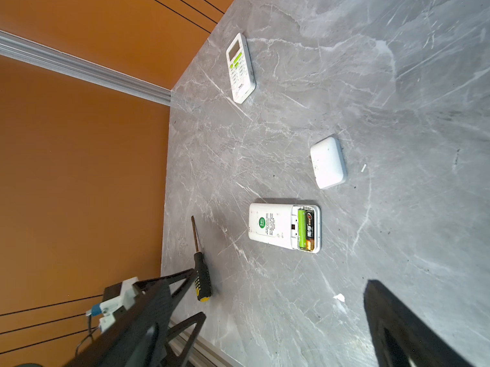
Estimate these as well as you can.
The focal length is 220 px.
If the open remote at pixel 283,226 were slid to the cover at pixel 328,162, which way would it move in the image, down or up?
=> up
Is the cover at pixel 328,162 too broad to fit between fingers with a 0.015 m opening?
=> yes
